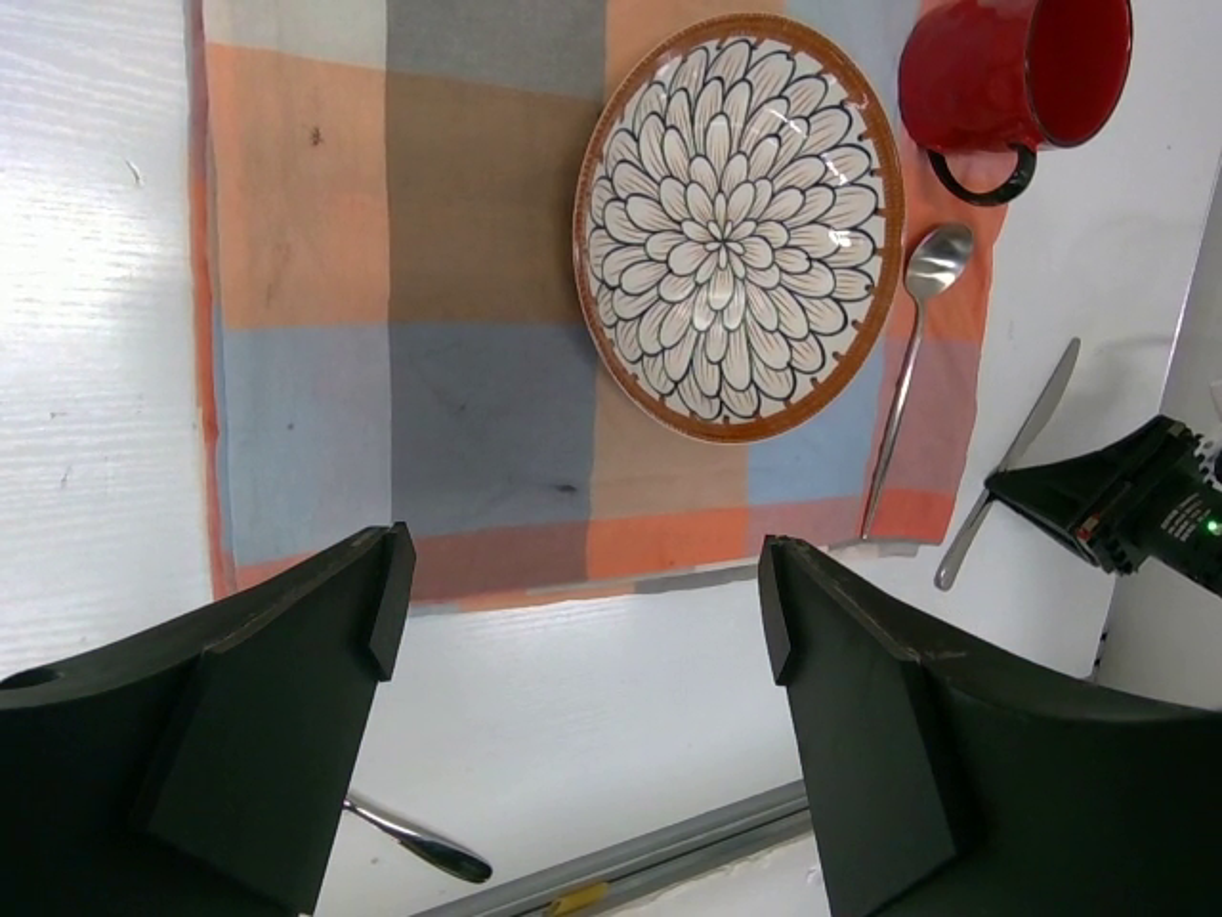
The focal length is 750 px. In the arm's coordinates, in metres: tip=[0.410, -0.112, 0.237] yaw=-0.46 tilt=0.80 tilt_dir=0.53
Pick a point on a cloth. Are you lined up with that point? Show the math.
Cloth: at (409, 373)
Spot straight below the gripper: (363, 401)
Offset right in the image ≈ 0.022 m
Offset up in the image ≈ 0.012 m
Image right, in the arm's axes = (cos(yaw), sin(yaw)) = (cos(-0.46), sin(-0.46)) = (0.896, -0.444)
Image up, in the arm's axes = (-sin(yaw), cos(yaw)) = (0.444, 0.896)
Move = offset right * image right + offset up * image up = 0.022 * (0.896, -0.444) + 0.012 * (0.444, 0.896) = (0.025, 0.001) m
New position = tip + move = (0.410, -0.112) + (0.025, 0.001) = (0.435, -0.111) m
Distance to move = sqrt(0.025^2 + 0.001^2) = 0.025 m
Lined up (within 0.02 m)? 0.025 >= 0.02, so no
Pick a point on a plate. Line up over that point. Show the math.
Plate: at (739, 214)
Spot straight below the gripper: (363, 401)
Offset right in the image ≈ 0.200 m
Offset up in the image ≈ 0.088 m
Image right, in the arm's axes = (cos(yaw), sin(yaw)) = (cos(-0.46), sin(-0.46)) = (0.896, -0.444)
Image up, in the arm's axes = (-sin(yaw), cos(yaw)) = (0.444, 0.896)
Move = offset right * image right + offset up * image up = 0.200 * (0.896, -0.444) + 0.088 * (0.444, 0.896) = (0.218, -0.010) m
New position = tip + move = (0.410, -0.112) + (0.218, -0.010) = (0.628, -0.122) m
Distance to move = sqrt(0.218^2 + (-0.010)^2) = 0.218 m
Already lined up (within 0.02 m)? 0.218 >= 0.02, so no
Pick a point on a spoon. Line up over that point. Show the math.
Spoon: at (940, 258)
Spot straight below the gripper: (363, 401)
Offset right in the image ≈ 0.351 m
Offset up in the image ≈ 0.069 m
Image right, in the arm's axes = (cos(yaw), sin(yaw)) = (cos(-0.46), sin(-0.46)) = (0.896, -0.444)
Image up, in the arm's axes = (-sin(yaw), cos(yaw)) = (0.444, 0.896)
Move = offset right * image right + offset up * image up = 0.351 * (0.896, -0.444) + 0.069 * (0.444, 0.896) = (0.345, -0.094) m
New position = tip + move = (0.410, -0.112) + (0.345, -0.094) = (0.755, -0.206) m
Distance to move = sqrt(0.345^2 + (-0.094)^2) = 0.358 m
Already lined up (within 0.02 m)? 0.358 >= 0.02, so no
